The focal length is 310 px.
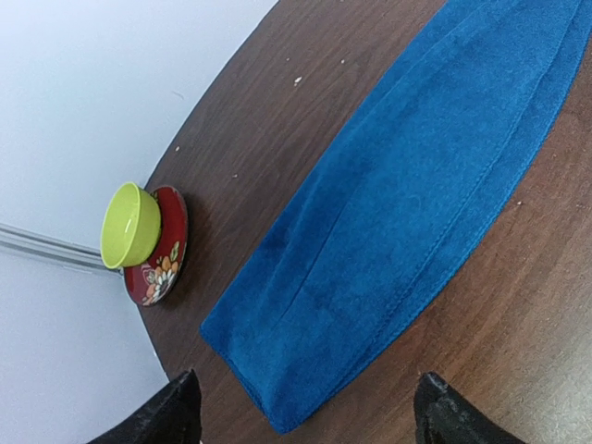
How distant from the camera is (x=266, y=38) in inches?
14.93

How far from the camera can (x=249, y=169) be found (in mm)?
320

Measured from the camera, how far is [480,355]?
164mm

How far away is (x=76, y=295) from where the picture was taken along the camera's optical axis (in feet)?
1.239

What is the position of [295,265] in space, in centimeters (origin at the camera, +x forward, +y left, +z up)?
(24.7, 0.7, -2.7)

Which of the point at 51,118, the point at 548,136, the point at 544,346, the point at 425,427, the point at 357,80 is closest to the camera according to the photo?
the point at 425,427

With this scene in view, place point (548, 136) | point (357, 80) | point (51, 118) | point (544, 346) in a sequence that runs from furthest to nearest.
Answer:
1. point (51, 118)
2. point (357, 80)
3. point (548, 136)
4. point (544, 346)

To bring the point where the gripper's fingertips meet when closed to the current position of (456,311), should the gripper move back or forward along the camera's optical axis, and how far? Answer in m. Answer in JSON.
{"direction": "forward", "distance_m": 0.087}

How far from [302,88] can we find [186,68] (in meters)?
0.208

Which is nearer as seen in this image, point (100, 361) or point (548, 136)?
point (548, 136)

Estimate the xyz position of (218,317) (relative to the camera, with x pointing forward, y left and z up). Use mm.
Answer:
(282, 81, -82)

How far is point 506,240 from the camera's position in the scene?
0.173 metres

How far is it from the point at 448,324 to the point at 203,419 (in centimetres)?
25.7

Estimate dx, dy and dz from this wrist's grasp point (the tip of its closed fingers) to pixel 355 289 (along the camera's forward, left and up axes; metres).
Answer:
(0.123, -0.036, 0.012)

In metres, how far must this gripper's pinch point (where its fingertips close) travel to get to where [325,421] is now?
0.147

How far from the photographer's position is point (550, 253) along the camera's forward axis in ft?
0.505

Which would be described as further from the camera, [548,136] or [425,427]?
[548,136]

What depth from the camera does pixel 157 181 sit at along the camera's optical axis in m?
0.433

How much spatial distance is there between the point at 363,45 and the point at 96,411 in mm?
492

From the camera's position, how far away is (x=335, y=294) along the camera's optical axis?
22.4 cm

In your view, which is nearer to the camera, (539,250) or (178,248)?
(539,250)

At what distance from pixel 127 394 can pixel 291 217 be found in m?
0.298

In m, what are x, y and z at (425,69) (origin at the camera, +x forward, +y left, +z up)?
(0.222, -0.101, 0.134)

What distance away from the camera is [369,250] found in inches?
8.59

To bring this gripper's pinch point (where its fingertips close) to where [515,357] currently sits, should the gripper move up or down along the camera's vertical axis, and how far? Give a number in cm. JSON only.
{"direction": "down", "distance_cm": 2.5}

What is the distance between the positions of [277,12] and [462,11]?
11.15 inches

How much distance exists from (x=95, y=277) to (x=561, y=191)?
60.0 cm
